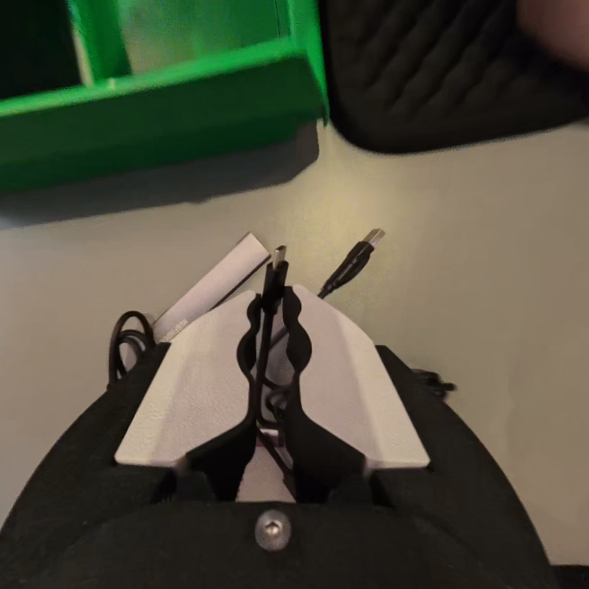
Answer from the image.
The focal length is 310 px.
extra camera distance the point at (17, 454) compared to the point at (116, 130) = 0.083 m.
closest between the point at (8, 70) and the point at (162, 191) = The point at (8, 70).
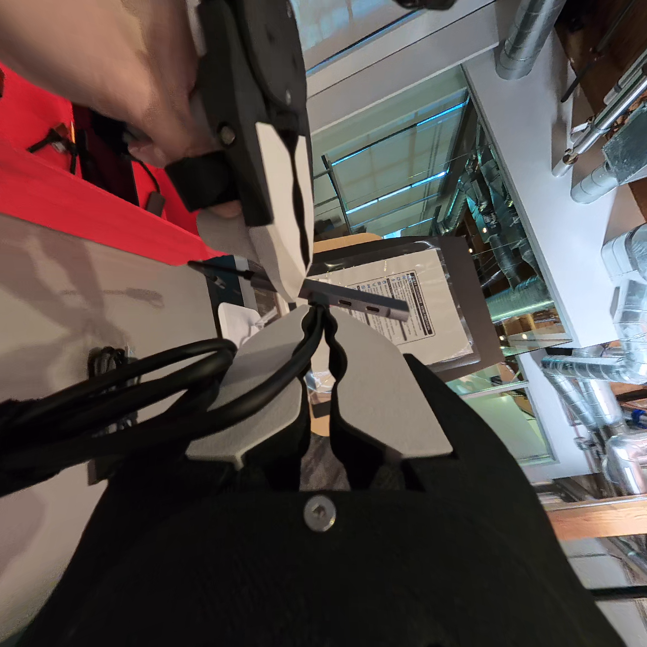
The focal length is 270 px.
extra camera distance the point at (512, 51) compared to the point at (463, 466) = 2.305 m.
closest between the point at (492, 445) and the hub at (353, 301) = The point at (492, 445).
